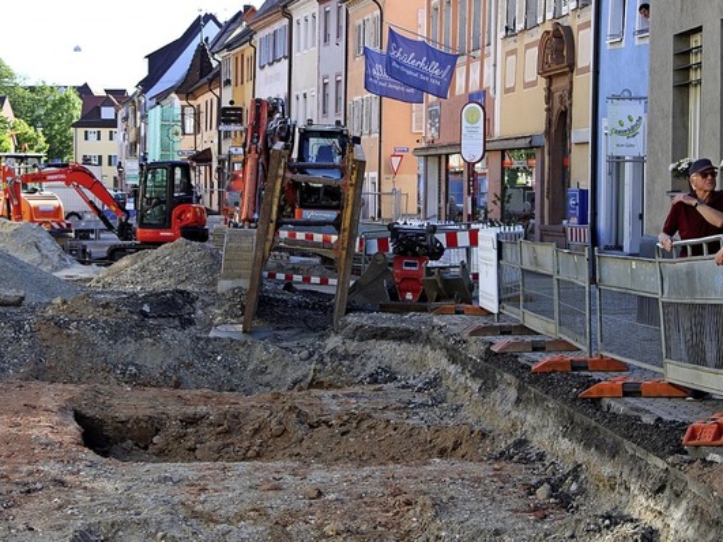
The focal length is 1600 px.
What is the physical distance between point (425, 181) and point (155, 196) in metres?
8.72

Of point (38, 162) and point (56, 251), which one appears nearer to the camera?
point (56, 251)

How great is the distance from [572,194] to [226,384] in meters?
12.6

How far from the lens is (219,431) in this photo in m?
13.2

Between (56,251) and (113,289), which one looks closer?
(113,289)

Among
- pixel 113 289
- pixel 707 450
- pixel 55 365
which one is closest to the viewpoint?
pixel 707 450

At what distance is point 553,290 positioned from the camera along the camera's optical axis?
42.7ft

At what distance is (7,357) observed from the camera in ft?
60.8

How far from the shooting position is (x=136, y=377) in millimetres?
18625

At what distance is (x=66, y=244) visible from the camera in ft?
156

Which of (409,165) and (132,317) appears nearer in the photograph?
(132,317)

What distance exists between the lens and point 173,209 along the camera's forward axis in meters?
41.6

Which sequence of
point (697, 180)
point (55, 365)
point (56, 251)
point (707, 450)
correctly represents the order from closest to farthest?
point (707, 450)
point (697, 180)
point (55, 365)
point (56, 251)

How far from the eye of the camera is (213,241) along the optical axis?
3448 cm

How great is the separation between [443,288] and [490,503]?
12.5m

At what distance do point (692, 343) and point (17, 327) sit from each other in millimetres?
12008

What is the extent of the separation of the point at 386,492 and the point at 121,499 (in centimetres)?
154

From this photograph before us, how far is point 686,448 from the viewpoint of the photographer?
8060 mm

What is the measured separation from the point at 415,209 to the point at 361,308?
27284 millimetres

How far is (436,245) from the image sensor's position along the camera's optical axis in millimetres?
21724

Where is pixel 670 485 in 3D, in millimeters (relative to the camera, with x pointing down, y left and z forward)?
(1043, -1502, 7757)

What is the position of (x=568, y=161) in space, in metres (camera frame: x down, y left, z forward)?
(-2.21, -4.18, 32.24)

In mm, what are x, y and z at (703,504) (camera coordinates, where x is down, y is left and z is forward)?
(1052, -1539, 7186)
